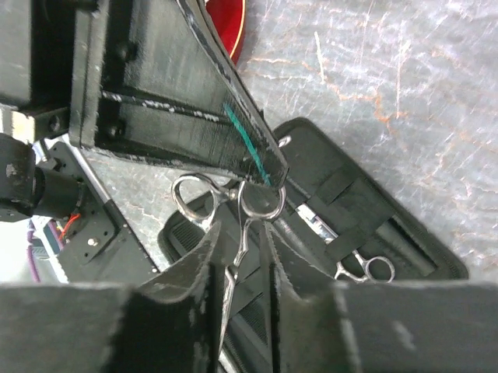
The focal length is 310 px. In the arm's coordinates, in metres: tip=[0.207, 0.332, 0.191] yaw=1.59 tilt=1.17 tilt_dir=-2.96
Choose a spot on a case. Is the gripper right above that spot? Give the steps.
Case: at (325, 182)
Where the gripper would land: (308, 251)
Gap right in the picture: about 0.024 m
Gap up in the picture: about 0.065 m
Picture right, in the arm's axes = (cos(yaw), sin(yaw)) = (cos(1.59), sin(1.59)) = (-0.019, 1.000)
Picture up, in the arm's axes = (-sin(yaw), cos(yaw)) = (-1.000, -0.019)
Move = gap right * picture right + gap up * picture up = 0.024 * (-0.019, 1.000) + 0.065 * (-1.000, -0.019) = (-0.065, 0.023) m
Target = tip + move = (0.207, 0.332) + (-0.065, 0.023) = (0.142, 0.355) m
Length of the move = sqrt((-0.065)^2 + 0.023^2) = 0.069 m
Lined up (within 0.02 m)? 0.069 >= 0.02, so no
